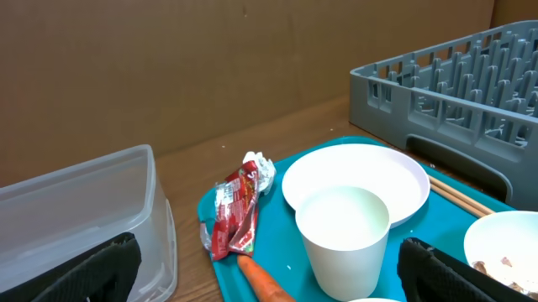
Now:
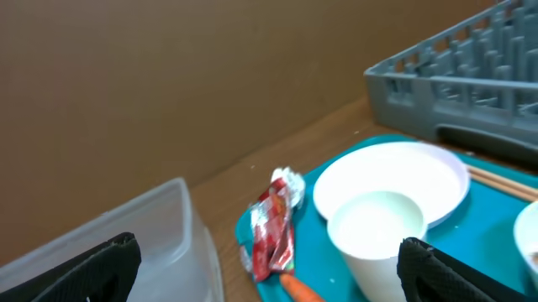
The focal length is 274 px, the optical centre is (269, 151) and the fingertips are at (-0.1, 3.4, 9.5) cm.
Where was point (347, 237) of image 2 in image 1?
[313, 227]
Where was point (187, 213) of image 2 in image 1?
[151, 182]
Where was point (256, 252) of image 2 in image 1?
[217, 230]
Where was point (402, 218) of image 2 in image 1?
[367, 216]
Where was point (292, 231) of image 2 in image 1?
[255, 214]
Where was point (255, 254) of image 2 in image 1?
[216, 233]
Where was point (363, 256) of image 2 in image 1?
[327, 246]
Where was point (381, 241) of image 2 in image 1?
[345, 234]
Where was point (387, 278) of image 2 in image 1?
[347, 270]
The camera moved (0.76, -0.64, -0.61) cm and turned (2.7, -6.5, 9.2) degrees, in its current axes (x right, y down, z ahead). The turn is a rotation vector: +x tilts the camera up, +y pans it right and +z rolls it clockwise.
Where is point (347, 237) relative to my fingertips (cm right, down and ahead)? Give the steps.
In image 1: (313, 227)
Lens distortion: small, but there's too little parallax to triangulate reliably
Depth by eye ≈ 23.8 cm
Right of the camera = (x - centre x) * depth / focal length = (347 - 269) * 23.8 / 274 = 6.8 cm
Down from the camera = (y - centre y) * depth / focal length = (237 - 151) * 23.8 / 274 = 7.5 cm
Offset = (right, down, depth) - fingertips = (6.8, 7.5, 23.8) - (-0.1, 3.4, 9.5) = (6.9, 4.1, 14.3) cm
If I closed now, would that point be between the fingertips? no
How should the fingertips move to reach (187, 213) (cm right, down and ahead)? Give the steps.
In image 1: (151, 182)
Lens distortion: small
Without the rotation = (151, 182) rotated by (-2.7, 6.5, -9.2) degrees = (193, 209)
Disparity in x = 193 - 187 = 6 px, too small to triangulate
Depth by eye ≈ 31.4 cm
Right of the camera = (x - centre x) * depth / focal length = (187 - 269) * 31.4 / 274 = -9.4 cm
Down from the camera = (y - centre y) * depth / focal length = (213 - 151) * 31.4 / 274 = 7.1 cm
Offset = (right, down, depth) - fingertips = (-9.4, 7.1, 31.4) - (-0.1, 3.4, 9.5) = (-9.3, 3.7, 21.9) cm
If I closed now, would that point be between the fingertips? no
